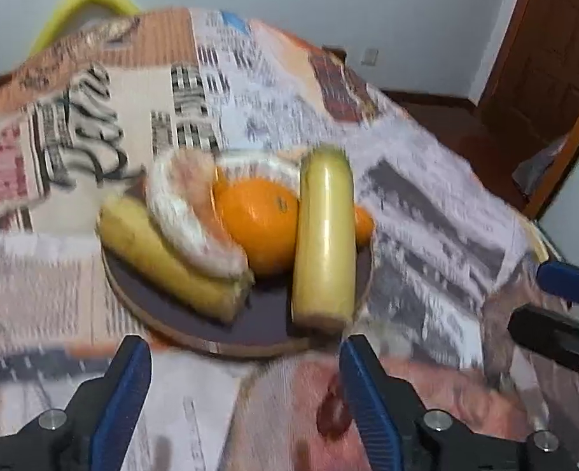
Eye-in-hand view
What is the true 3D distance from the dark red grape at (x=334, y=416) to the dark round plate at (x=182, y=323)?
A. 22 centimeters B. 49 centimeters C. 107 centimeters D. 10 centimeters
D. 10 centimeters
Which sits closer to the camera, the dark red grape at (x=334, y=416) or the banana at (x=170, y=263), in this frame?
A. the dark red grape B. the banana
A. the dark red grape
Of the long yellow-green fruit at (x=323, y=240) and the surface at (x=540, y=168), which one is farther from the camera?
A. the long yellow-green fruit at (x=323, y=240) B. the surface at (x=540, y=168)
B. the surface at (x=540, y=168)
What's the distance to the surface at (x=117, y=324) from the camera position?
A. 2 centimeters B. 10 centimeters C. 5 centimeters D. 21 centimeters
D. 21 centimeters
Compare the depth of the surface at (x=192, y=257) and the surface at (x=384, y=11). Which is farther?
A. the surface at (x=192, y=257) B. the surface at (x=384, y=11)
B. the surface at (x=384, y=11)
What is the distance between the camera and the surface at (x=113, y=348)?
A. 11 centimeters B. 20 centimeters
B. 20 centimeters
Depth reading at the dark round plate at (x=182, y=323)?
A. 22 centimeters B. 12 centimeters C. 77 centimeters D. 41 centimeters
A. 22 centimeters
